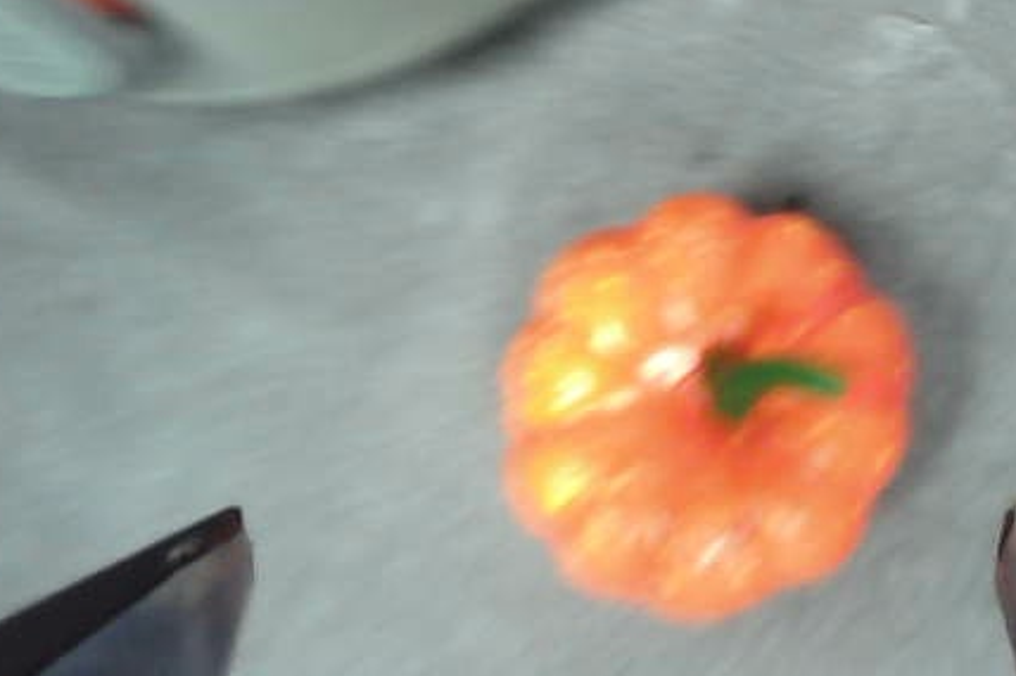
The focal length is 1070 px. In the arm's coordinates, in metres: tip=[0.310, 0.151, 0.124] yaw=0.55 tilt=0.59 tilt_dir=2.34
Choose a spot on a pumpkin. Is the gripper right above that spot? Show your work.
Pumpkin: pixel (706, 402)
Spot straight below the gripper: (673, 541)
Offset right in the image: about 0.006 m
Offset up in the image: about 0.025 m
Image right, in the arm's axes = (cos(yaw), sin(yaw)) = (cos(0.55), sin(0.55)) = (0.853, 0.523)
Image up, in the arm's axes = (-sin(yaw), cos(yaw)) = (-0.523, 0.853)
Move = offset right * image right + offset up * image up = 0.006 * (0.853, 0.523) + 0.025 * (-0.523, 0.853) = (-0.008, 0.024) m
Target = tip + move = (0.310, 0.151) + (-0.008, 0.024) = (0.302, 0.175) m
Distance to move = sqrt((-0.008)^2 + 0.024^2) = 0.025 m
Lined up (within 0.02 m)? 0.025 >= 0.02, so no
